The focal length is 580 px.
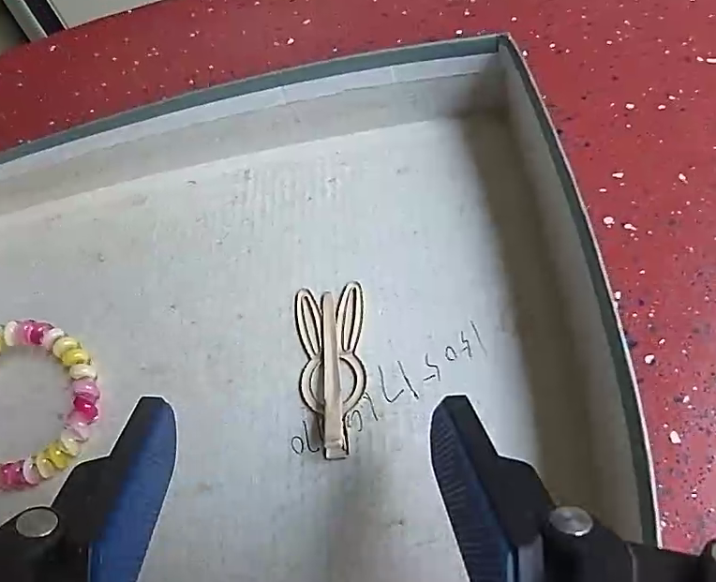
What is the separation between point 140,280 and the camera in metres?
0.20

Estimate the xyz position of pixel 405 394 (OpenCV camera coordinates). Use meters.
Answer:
(0.014, 0.029, 0.163)

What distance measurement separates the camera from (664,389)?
0.493 ft

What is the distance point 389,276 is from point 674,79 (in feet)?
0.50

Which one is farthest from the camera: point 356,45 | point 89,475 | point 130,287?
point 356,45

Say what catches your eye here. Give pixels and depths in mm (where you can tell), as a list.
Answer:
- tray (577, 231): 146 mm
- hair tie (62, 365)
- beige rabbit-ear hair clip (331, 365): 168 mm

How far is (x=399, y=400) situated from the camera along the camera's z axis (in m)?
0.16

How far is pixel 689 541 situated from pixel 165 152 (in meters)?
0.23

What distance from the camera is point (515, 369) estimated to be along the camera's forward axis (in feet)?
0.52

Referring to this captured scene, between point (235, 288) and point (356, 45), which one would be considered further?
point (356, 45)

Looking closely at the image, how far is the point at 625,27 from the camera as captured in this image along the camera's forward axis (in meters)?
0.23

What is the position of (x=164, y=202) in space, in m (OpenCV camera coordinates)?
(-0.077, -0.035, 0.220)

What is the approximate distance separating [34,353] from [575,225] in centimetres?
19.2

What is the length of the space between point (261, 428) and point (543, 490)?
0.10m

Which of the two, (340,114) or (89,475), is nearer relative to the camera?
(89,475)

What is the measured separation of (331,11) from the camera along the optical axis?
27.2cm

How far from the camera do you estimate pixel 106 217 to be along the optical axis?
22.4cm

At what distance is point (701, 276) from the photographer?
0.539 ft
